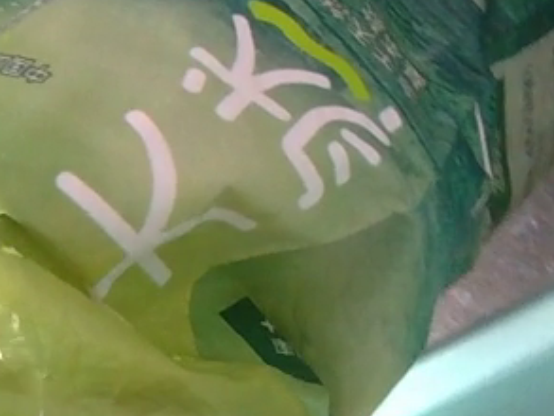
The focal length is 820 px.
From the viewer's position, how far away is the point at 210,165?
105mm

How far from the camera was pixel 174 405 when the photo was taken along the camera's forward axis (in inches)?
3.47

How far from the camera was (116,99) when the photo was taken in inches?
4.15

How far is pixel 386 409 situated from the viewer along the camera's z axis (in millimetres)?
218

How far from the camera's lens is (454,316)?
12.62 inches

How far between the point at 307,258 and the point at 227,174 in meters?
0.016

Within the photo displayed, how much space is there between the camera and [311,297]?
11.2 centimetres

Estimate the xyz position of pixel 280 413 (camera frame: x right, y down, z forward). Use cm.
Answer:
(0.0, 2.4, 9.6)

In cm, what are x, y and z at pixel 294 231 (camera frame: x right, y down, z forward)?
(0.2, 0.3, 10.9)

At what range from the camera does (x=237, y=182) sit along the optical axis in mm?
106

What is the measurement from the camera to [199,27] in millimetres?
117

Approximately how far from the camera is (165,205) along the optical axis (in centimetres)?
10.1

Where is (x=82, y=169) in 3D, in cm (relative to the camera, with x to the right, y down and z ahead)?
(-2.4, -0.5, 9.9)

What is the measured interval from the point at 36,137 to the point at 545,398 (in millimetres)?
118
